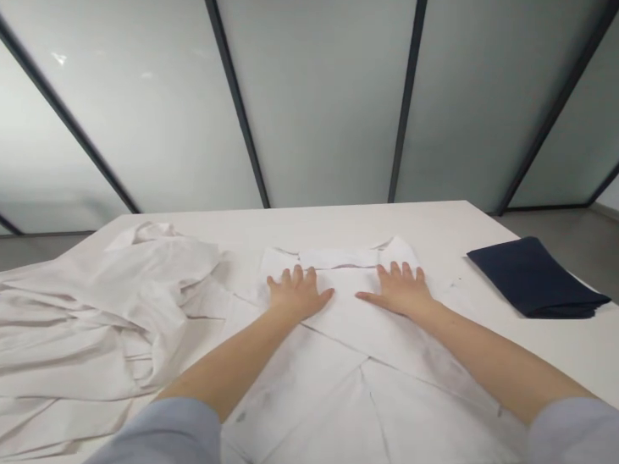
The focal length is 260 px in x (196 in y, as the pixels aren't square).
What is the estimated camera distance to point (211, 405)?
27.0 cm

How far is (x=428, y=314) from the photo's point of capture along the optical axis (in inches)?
14.80

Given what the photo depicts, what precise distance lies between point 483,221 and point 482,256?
25.7cm

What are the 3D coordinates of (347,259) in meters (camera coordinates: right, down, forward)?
(0.091, 0.089, 0.617)

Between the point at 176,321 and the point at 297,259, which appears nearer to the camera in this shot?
the point at 176,321

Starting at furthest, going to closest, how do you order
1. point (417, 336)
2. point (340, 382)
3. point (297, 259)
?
point (297, 259), point (417, 336), point (340, 382)

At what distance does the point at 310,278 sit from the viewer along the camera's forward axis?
0.51 metres

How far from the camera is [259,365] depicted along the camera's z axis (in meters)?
0.33

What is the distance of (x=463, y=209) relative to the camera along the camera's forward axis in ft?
2.72

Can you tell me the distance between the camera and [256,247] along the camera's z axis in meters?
0.69

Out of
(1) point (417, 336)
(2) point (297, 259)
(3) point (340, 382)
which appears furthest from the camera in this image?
(2) point (297, 259)

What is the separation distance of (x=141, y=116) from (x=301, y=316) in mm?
2000

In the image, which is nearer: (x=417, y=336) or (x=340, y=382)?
(x=340, y=382)

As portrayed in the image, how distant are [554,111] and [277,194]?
197.8 centimetres

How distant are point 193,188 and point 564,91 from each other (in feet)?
8.29

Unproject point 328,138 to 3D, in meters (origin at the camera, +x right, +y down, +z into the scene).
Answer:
(0.139, -0.810, 1.849)

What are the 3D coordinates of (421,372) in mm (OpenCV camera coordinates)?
(159, 266, 332)

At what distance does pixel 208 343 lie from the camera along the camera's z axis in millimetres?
417

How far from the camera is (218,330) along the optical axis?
44.6 cm

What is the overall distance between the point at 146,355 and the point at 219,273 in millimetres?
251

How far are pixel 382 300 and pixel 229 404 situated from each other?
0.30m

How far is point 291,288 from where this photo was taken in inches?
18.37
